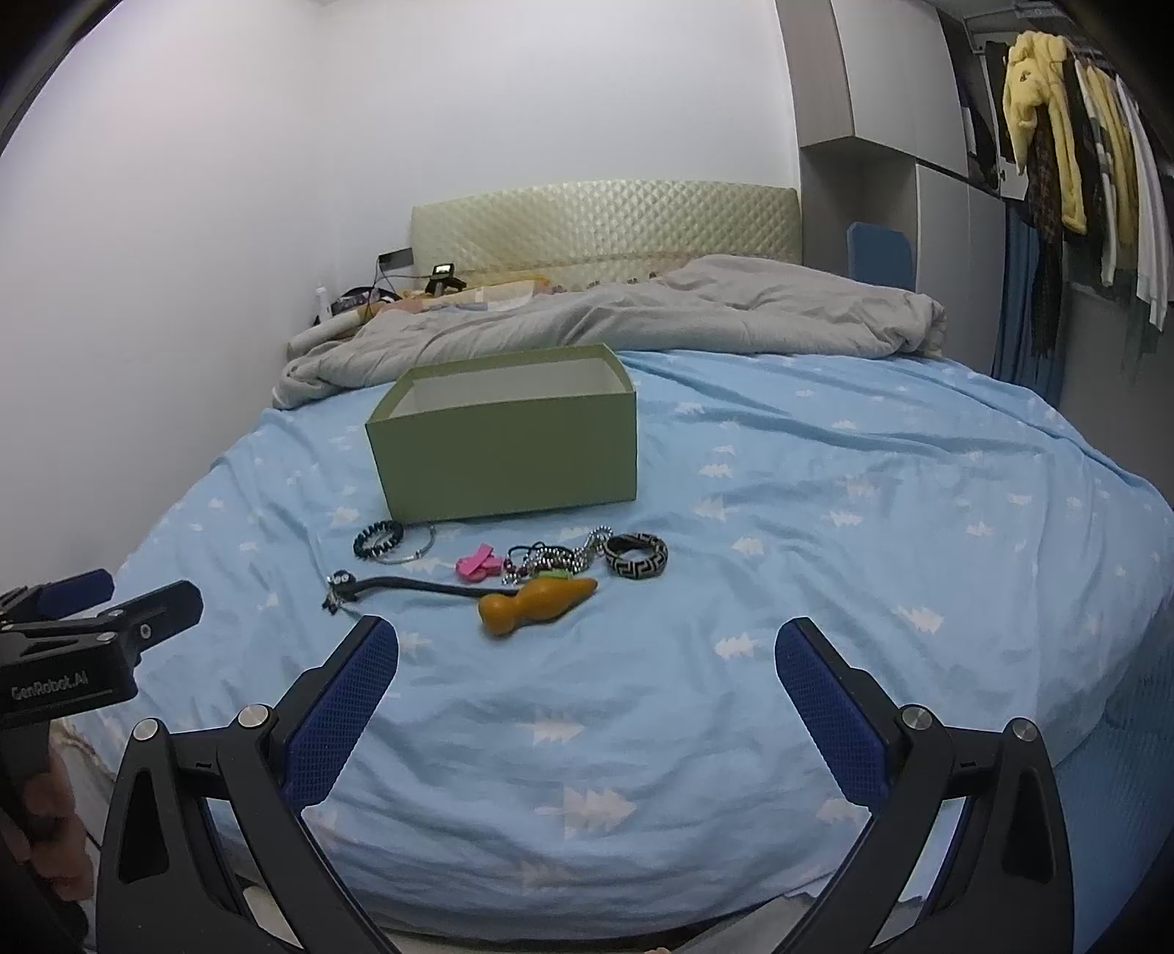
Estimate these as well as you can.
Between the jewelry at pixel (646, 568) and the green box at pixel (519, 432), which one has the shorter length in reality?
=> jewelry
To reach the quilted headboard at pixel (617, 230), which vertical direction in the picture must the green box at pixel (519, 432) travel?
=> up
On screen, relative to the quilted headboard at pixel (617, 230), is the jewelry at pixel (646, 568) up or down?
=> down
Does sliding the quilted headboard at pixel (617, 230) across to the jewelry at pixel (646, 568) bring it closer to the camera or take it farther from the camera?
=> closer
In camera depth, does carrying the quilted headboard at pixel (617, 230) to the green box at pixel (519, 432) take it farther from the lens or closer to the lens?
=> closer
